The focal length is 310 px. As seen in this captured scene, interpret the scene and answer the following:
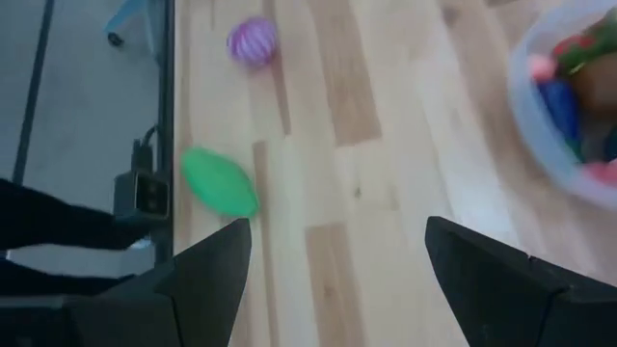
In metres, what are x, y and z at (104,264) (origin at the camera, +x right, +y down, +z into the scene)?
(-0.858, 0.373, 1.298)

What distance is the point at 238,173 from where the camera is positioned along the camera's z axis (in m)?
0.30

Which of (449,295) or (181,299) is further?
(449,295)

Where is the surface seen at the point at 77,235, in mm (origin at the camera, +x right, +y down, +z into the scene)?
(-746, 193, 996)

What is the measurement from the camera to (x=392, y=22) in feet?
1.11

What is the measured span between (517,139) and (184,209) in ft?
1.08

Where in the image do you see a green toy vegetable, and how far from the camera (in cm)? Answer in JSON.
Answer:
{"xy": [221, 180], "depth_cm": 29.4}

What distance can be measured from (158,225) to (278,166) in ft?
0.45

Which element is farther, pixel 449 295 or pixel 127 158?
pixel 127 158

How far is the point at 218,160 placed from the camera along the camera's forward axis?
30.3cm

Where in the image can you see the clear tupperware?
[570,115]

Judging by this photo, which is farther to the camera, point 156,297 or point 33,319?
point 156,297

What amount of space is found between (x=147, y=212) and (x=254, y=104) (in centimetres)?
15.7

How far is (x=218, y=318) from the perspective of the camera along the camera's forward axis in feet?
0.26

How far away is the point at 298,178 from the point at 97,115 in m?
1.71

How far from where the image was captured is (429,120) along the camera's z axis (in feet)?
0.98

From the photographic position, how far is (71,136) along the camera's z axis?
5.244 feet

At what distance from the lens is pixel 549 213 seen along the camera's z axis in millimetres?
252

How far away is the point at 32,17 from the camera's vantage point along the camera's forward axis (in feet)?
6.43
